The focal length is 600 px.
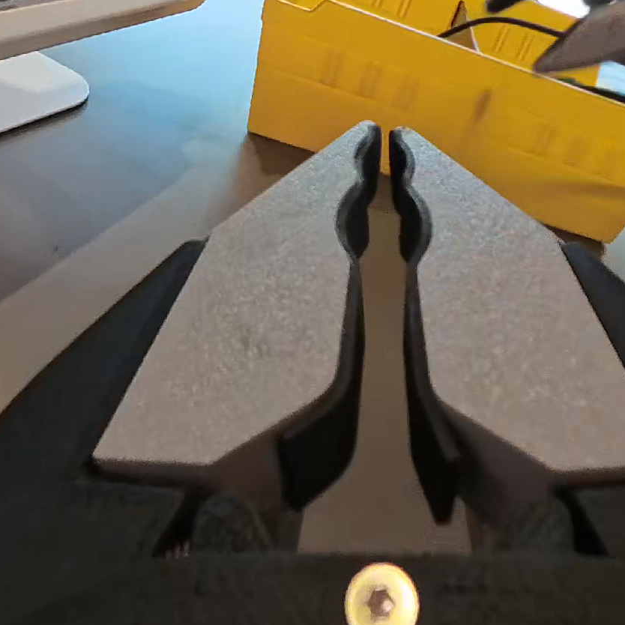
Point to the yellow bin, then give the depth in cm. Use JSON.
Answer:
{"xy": [416, 96], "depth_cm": 33.9}

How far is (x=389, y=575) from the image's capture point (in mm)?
58

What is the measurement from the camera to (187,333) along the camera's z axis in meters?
0.085

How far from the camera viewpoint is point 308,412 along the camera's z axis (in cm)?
7.4

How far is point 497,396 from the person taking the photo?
7.3 cm

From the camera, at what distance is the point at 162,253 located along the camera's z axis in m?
0.290

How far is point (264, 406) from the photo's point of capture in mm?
75

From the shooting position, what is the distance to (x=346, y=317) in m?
0.084

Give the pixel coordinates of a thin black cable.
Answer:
(515,21)
